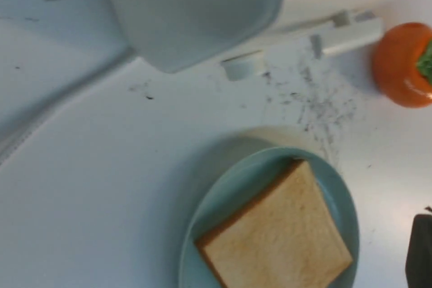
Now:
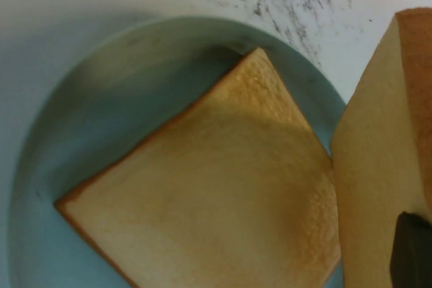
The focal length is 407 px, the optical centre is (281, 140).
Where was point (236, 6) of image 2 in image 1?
[294, 127]
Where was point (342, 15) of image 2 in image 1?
[359, 125]
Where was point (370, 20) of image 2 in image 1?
[379, 126]
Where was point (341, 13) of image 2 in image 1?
[359, 124]
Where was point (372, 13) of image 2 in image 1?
[381, 121]
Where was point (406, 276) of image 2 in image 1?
on the gripper
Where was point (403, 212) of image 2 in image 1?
on the gripper
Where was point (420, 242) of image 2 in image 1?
on the gripper
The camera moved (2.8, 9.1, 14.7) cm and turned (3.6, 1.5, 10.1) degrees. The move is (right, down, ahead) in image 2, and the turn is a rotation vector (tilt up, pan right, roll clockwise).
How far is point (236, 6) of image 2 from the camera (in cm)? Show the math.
Same point in image 1: (294, 127)
Lens distortion: small
Corrected for the turn = (294, 127) rotated by (-3.6, -1.5, -10.1) degrees = (283, 151)
Disparity in y = 151 - 6 = 145 px
Pixels from centre = 151 - 140 = 11 px
Depth = (focal length * move down - pixels from centre * move ahead) / disparity = (407 * 9.1 - 11 * 14.7) / 145 = (3703.7 - 161.7) / 145 = 3542 / 145 = 24.4 cm
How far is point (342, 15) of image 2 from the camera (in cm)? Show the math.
Same point in image 1: (359, 125)
Lens distortion: small
Corrected for the turn = (359, 125) rotated by (-3.6, -1.5, -10.1) degrees = (346, 138)
Disparity in y = 138 - 15 = 123 px
Pixels from centre = 138 - 140 = -2 px
Depth = (focal length * move down - pixels from centre * move ahead) / disparity = (407 * 9.1 - (-2) * 14.7) / 123 = (3703.7 - (-29.4)) / 123 = 3733.1 / 123 = 30.4 cm
